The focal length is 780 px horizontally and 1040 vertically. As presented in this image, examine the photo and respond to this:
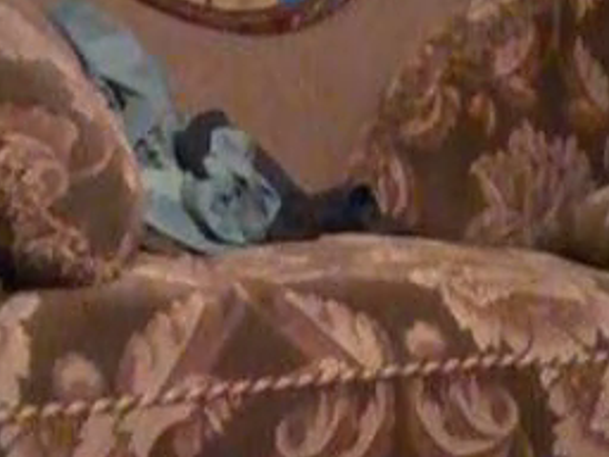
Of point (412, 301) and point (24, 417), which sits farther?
point (412, 301)

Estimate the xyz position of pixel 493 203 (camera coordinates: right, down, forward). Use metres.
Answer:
(0.357, -0.032, 1.499)

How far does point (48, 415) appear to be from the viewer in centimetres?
75.7

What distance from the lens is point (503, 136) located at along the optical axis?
60.04 inches

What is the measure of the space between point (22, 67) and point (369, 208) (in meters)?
0.721

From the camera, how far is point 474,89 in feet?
5.026

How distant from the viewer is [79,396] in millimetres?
769

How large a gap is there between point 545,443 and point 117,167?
571mm

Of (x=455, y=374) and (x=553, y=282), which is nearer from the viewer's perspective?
(x=455, y=374)

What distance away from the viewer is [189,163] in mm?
1371

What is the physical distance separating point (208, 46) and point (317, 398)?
0.966 metres

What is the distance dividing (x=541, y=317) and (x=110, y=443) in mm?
517

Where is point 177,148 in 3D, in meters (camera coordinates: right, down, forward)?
(-0.230, -0.105, 1.397)

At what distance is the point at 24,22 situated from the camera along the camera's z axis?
113.2cm

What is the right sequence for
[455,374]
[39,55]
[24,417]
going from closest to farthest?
[24,417], [455,374], [39,55]

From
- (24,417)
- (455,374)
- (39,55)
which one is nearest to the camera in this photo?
(24,417)

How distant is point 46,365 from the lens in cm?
77.8

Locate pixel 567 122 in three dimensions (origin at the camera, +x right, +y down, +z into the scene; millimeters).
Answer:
(519, -153, 1579)

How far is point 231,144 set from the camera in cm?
144.9

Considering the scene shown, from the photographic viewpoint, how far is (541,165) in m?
1.541

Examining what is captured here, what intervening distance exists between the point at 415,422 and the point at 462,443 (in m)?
0.061

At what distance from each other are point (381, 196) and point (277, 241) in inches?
8.99
